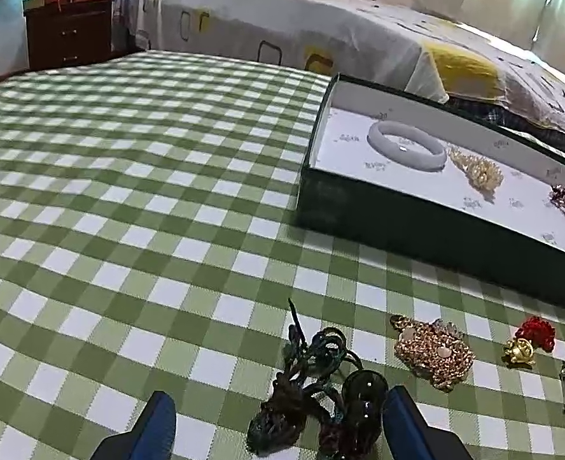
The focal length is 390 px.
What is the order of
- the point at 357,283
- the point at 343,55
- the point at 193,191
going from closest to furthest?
the point at 357,283
the point at 193,191
the point at 343,55

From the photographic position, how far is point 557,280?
0.187 m

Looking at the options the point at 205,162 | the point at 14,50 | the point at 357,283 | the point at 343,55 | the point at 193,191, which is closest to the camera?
the point at 357,283

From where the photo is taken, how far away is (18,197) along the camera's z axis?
19.7 centimetres

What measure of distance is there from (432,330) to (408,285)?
0.032m

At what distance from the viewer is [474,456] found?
11.7 centimetres

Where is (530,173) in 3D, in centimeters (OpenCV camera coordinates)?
(26.1, -7.1, 35.2)

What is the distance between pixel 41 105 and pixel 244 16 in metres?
0.750

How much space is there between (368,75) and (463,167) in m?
0.388

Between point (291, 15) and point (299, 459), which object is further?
point (291, 15)

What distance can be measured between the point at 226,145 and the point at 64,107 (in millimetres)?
173

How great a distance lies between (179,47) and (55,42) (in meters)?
0.874

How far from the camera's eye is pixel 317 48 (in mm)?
724

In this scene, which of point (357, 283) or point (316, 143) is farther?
point (316, 143)

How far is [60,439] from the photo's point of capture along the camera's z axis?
0.100m

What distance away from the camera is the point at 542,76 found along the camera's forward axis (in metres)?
1.147

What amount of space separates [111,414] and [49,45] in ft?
6.926

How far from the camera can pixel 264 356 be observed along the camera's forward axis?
0.463 feet

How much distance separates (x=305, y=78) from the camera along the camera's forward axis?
0.429 metres

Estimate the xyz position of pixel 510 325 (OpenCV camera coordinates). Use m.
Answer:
(0.121, 0.045, 0.177)

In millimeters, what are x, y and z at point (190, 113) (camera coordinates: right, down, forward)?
(-75, -99, 311)

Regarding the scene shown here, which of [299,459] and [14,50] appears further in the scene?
[14,50]

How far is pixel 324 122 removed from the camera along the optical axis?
0.965 ft
